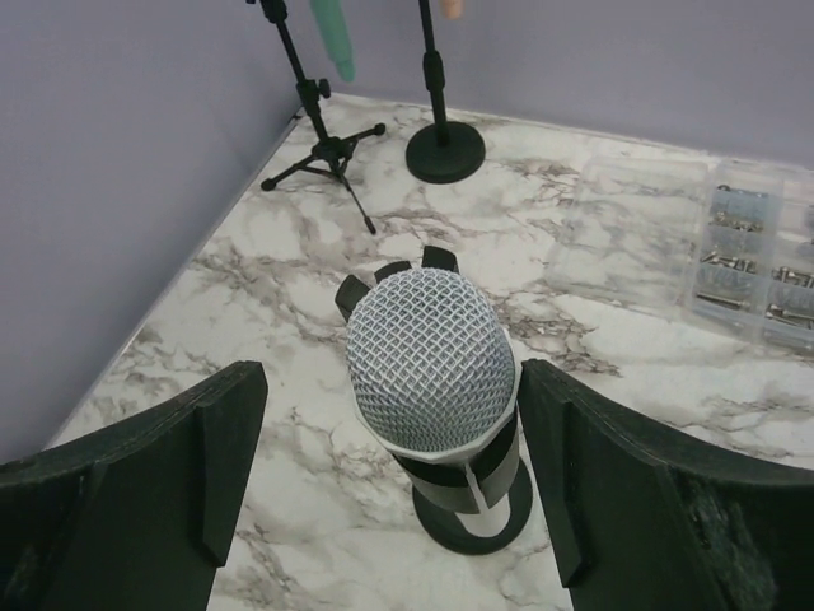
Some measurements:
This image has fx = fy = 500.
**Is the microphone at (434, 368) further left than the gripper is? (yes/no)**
no

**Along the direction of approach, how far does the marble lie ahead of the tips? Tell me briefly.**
About 55mm along the axis.

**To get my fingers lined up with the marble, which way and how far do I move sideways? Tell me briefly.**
About 70mm left.

